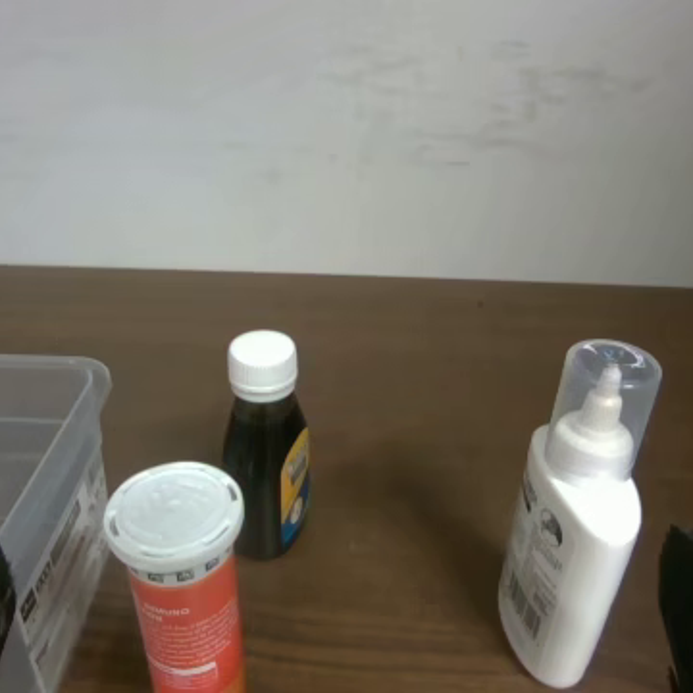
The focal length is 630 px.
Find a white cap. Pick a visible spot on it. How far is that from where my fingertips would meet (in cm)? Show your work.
Where the fingertips would meet: at (308, 573), depth ~ 9.5 cm
White cap: at (262, 359), depth ~ 26.4 cm
Forward = object depth - fingertip depth = 26.4 - 9.5 = 16.9 cm
Right of the fingertips ~ -2.0 cm
Down from the fingertips ~ -2.9 cm
Total distance = sqrt(forward**2 + right**2 + down**2) = sqrt(16.9**2 + (-2.0)**2 + (-2.9)**2) = 17.3 cm
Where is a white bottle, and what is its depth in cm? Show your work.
Location: (578, 507)
Opposite edges: (519, 500), (640, 526)
Size in the image = sqrt((640 - 519)**2 + (526 - 500)**2) = 124 px
Physical size ~ 4.1 cm
Distance from the camera = focal length * physical size / size in the image = 630 * 4.1 / 124 = 20.8 cm
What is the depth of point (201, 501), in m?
0.153
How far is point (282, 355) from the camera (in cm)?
26.7
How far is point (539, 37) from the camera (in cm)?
51.0
